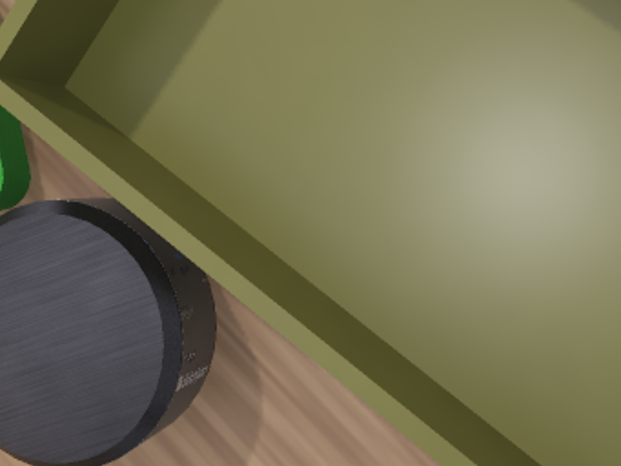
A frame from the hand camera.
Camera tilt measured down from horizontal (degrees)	74
